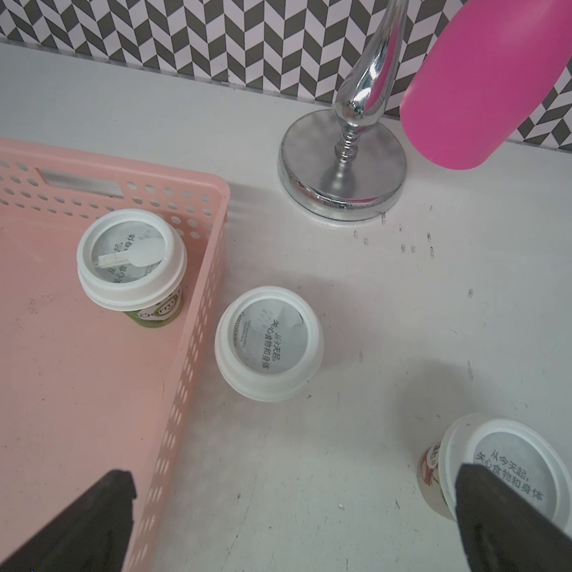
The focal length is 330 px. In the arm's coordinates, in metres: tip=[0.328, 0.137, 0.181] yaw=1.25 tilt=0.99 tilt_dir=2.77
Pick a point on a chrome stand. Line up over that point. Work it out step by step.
Chrome stand: at (343, 165)
Spot straight below the gripper: (260, 488)
Gap right in the picture ≈ 0.088 m
Gap up in the picture ≈ 0.295 m
Picture right, in the arm's axes = (cos(yaw), sin(yaw)) = (cos(1.25), sin(1.25)) = (0.315, 0.949)
Picture up, in the arm's axes = (-sin(yaw), cos(yaw)) = (-0.949, 0.315)
Move = gap right × picture right + gap up × picture up = 0.088 × (0.315, 0.949) + 0.295 × (-0.949, 0.315) = (-0.252, 0.176) m
Target = tip + move = (0.328, 0.137) + (-0.252, 0.176) = (0.076, 0.313) m
Length of the move = √((-0.252)² + 0.176²) = 0.307 m
Already lined up (within 0.02 m)? 0.307 ≥ 0.02, so no
